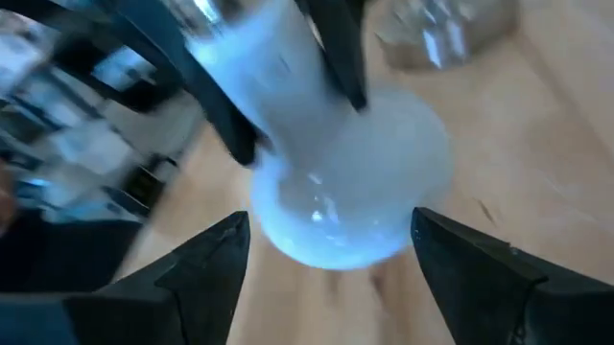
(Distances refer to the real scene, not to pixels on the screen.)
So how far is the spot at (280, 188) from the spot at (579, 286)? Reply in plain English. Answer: Around 3.7 inches.
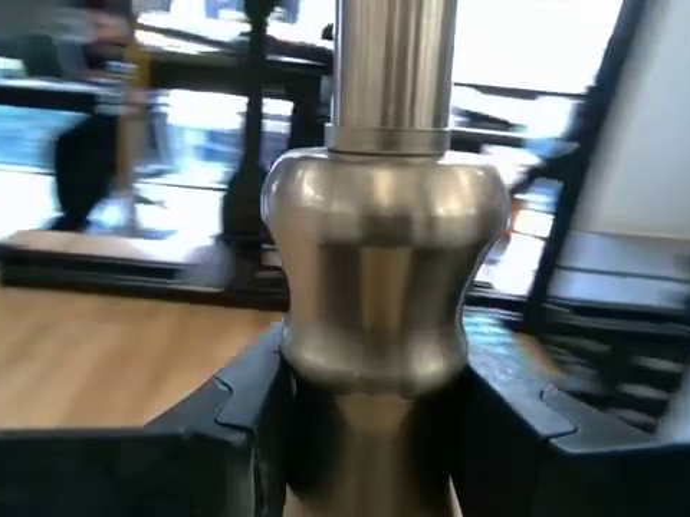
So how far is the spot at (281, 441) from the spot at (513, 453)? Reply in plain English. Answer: Around 1.5 inches.
